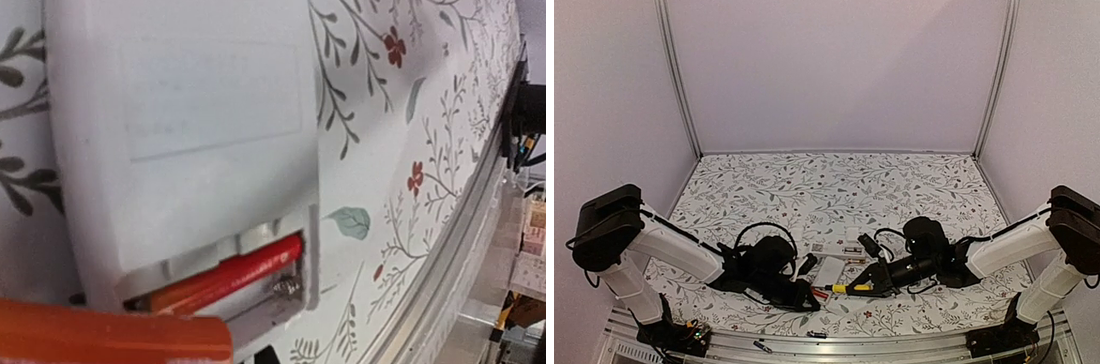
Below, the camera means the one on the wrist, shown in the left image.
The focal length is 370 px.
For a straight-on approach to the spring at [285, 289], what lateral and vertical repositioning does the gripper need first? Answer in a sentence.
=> Move 9 mm right and 26 mm up.
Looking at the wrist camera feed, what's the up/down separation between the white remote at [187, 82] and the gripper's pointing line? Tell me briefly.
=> About 76 mm up.
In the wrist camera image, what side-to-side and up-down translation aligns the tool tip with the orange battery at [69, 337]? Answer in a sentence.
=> Move 26 mm left and 45 mm up.
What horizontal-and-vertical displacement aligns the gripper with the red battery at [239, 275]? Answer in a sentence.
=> Adjust 2 mm left and 39 mm up.
